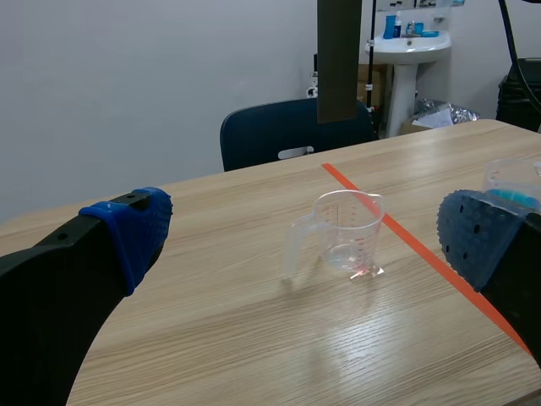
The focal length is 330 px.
[request] The spot at pixel (235,342) and the spot at pixel (247,390): distance? I need it in inches.
[reply] 2.3 inches
[request] How far away from the viewer does the spot at pixel (347,368) sit? I need it in inches.
[reply] 13.2 inches
[request] Check which of the spot at pixel (58,57) and the spot at pixel (235,342) is farther from the camera.
[reply] The spot at pixel (58,57)
[request] The spot at pixel (316,198) — depth? I need it in inches.
[reply] 24.7 inches
[request] How far from the camera would you say the spot at pixel (101,347) is? I need it in inches.
[reply] 14.9 inches
[request] Please tell me the depth of the spot at pixel (247,390) as seen from the camera. I need it in inches.
[reply] 12.7 inches
[request] Say the depth of the spot at pixel (157,161). I need it in inches.
[reply] 44.6 inches
